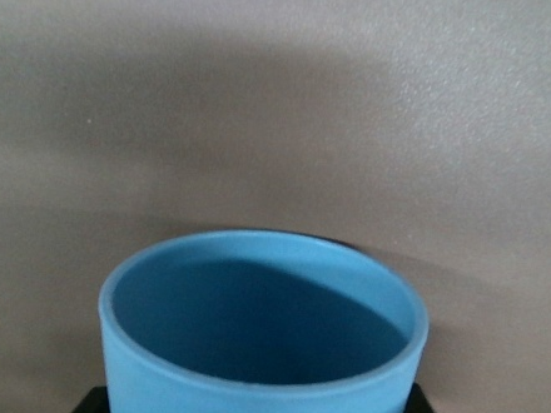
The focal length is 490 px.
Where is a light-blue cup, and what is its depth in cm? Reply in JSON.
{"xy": [263, 349], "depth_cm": 15.9}
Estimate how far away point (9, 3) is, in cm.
13.2
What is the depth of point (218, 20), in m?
0.131
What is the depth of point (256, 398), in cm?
9.2
